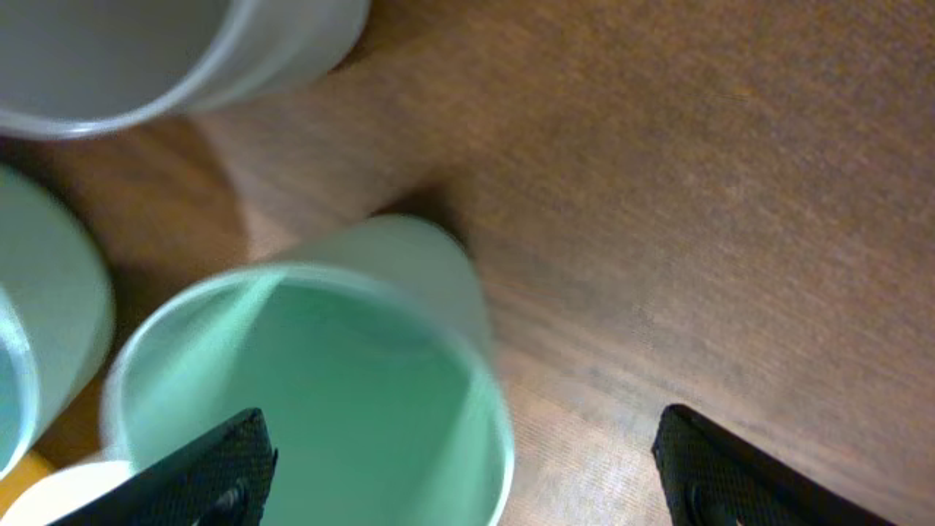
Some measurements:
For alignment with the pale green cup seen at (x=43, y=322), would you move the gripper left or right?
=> Left, that's it.
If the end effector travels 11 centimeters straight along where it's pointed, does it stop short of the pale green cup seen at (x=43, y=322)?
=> no
